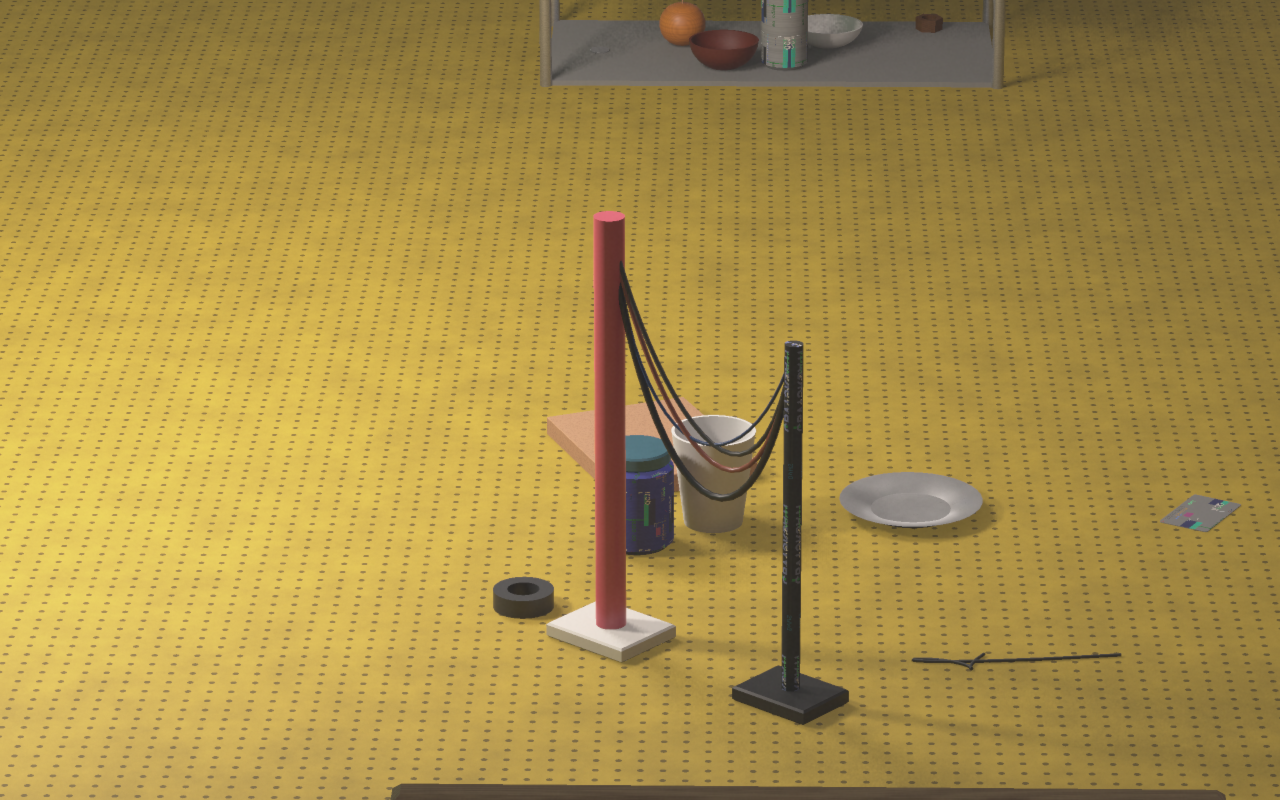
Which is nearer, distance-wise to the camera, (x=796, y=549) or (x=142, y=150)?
(x=796, y=549)

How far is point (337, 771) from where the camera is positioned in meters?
4.392

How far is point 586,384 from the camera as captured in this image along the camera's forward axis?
5308 millimetres

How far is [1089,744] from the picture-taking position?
4442mm

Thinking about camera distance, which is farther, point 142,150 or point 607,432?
point 142,150

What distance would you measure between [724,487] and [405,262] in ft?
2.983

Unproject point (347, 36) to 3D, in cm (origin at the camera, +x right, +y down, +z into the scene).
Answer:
(-39.8, -49.5, 653.8)

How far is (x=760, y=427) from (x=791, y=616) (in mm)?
719

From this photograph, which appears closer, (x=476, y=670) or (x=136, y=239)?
(x=476, y=670)

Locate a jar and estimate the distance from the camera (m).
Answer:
[648,495], 4.831 m

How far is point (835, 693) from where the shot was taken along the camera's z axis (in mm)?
4512

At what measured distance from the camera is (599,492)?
4603 mm

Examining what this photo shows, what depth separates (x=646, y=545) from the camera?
4.851 m

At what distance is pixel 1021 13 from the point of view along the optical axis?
21.761 ft

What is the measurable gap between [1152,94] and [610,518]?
1.890 metres

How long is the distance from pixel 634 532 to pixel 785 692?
1.265 feet

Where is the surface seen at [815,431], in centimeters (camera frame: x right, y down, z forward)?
(18.9, 3.4, 517.5)

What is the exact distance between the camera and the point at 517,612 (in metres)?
4.711

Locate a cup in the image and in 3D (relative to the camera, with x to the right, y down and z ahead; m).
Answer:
(712, 478), at (0.074, 0.080, 4.883)
